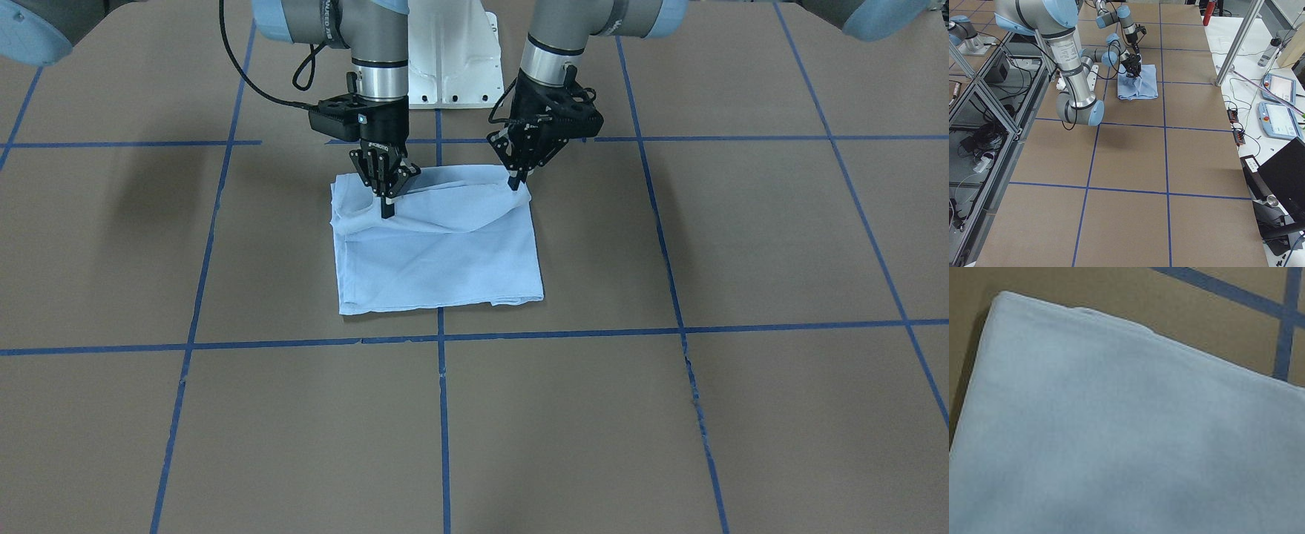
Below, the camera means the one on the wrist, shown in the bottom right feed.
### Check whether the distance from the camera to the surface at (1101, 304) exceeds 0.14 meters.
yes

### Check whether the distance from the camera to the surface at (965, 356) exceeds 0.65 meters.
no

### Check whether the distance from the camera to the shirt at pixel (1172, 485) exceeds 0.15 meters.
yes

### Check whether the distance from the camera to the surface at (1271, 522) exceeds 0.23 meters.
yes

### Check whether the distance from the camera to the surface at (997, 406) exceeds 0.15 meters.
yes

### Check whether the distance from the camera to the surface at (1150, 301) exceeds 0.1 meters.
yes

